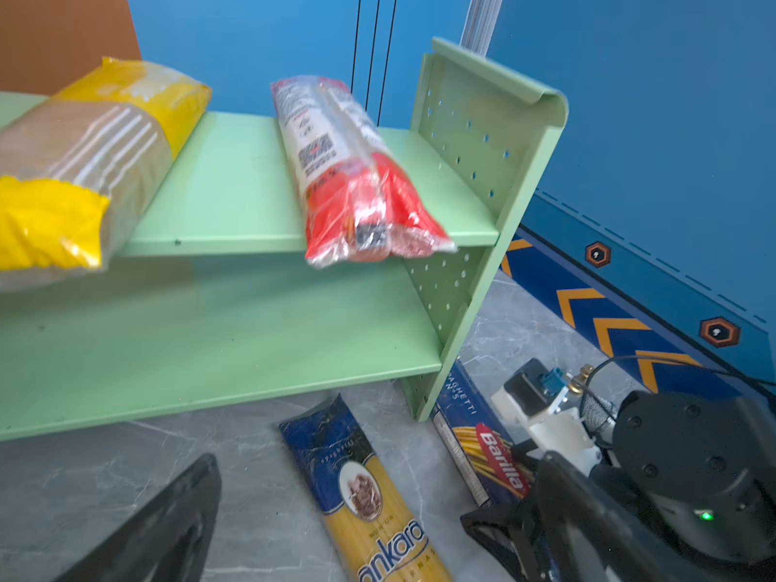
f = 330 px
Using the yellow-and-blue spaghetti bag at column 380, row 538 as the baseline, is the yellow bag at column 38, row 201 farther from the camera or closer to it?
closer
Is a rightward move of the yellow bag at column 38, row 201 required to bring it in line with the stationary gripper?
Yes.
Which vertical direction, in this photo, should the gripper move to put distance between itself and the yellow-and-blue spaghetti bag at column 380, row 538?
up
